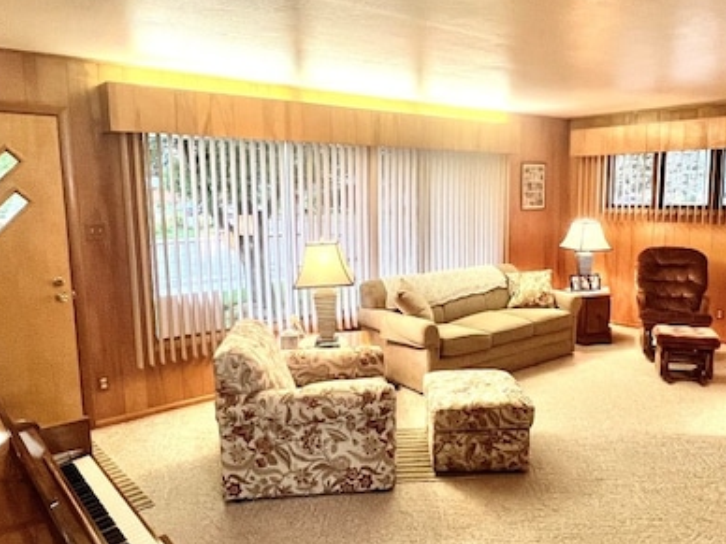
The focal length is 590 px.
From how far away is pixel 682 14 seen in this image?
8.56ft

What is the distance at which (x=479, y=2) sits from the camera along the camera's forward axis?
2.55 meters

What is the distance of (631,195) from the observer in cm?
629

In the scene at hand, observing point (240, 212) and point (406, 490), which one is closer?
point (406, 490)

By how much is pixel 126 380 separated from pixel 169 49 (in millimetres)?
2208

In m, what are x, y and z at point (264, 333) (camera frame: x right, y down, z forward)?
(-0.54, 0.35, 3.42)

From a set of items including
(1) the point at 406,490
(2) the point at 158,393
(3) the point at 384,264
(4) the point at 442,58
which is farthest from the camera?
(3) the point at 384,264

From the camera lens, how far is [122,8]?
2.79 meters

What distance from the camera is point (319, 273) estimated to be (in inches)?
161

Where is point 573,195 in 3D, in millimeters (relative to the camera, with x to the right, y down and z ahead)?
(2530, -916, 6839)

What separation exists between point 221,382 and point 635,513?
6.89 ft

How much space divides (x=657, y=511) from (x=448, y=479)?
1061mm

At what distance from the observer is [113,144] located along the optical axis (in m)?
4.06

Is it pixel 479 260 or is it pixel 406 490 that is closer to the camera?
pixel 406 490

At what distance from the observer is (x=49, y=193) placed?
3842 millimetres

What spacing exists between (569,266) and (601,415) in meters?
3.32

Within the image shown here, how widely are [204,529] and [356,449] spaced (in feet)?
2.56

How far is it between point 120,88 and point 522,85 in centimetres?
286

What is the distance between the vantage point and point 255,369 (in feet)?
9.65

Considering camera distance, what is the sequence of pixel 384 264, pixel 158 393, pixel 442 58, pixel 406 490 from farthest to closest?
pixel 384 264
pixel 158 393
pixel 442 58
pixel 406 490

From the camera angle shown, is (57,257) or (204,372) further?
(204,372)

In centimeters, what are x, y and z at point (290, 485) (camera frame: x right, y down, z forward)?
(-35, 109, 306)

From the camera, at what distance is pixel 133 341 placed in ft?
14.0
